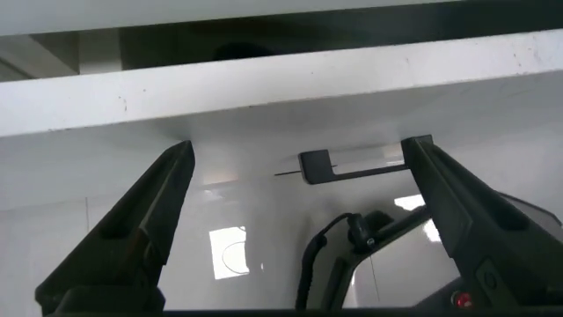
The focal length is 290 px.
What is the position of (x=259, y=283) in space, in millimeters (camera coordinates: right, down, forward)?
(-48, 258, 611)

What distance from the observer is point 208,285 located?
1.962 feet

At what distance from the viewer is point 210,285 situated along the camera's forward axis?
59.8 cm

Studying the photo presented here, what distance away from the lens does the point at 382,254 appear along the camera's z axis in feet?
1.223

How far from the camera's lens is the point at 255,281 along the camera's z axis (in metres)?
0.610

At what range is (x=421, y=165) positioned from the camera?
4.51 inches

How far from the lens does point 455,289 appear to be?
37.1 cm

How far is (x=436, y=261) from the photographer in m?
0.376

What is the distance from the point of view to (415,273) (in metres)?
0.371

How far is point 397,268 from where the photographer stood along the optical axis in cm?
37.1

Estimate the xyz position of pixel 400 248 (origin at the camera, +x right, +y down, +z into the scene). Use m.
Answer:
(0.157, 0.114, 0.377)
